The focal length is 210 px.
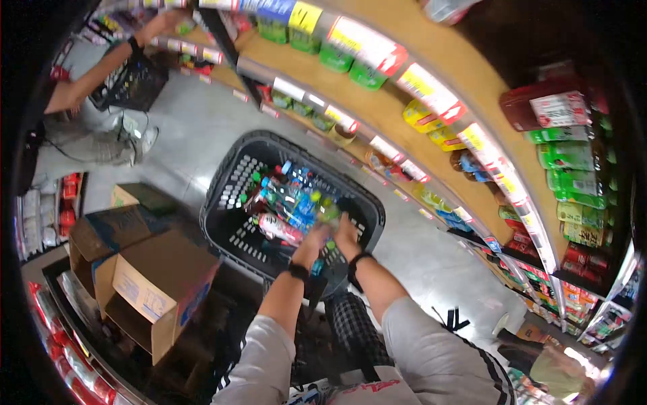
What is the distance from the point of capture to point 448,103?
219 mm

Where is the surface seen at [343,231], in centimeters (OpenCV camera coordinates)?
(3.2, 5.1, 56.0)

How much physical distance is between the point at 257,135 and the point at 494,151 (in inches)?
21.87

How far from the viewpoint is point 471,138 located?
0.802 feet

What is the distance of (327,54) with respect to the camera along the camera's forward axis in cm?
39.5

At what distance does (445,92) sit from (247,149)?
51.3 centimetres

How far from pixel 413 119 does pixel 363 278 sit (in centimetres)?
41.2

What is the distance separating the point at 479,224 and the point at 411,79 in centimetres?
61.5

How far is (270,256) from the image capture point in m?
0.691

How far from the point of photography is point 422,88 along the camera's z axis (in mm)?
218

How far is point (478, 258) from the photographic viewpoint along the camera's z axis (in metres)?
1.058

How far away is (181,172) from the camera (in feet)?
2.903

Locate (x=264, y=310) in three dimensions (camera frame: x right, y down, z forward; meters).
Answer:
(-0.109, 0.159, 0.295)

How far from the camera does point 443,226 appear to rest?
1.024 meters

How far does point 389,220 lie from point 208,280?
2.959 feet

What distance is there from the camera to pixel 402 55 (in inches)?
7.59

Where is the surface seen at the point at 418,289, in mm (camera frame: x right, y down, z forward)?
(555, 499, 1188)

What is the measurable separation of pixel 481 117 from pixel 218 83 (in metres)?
1.097
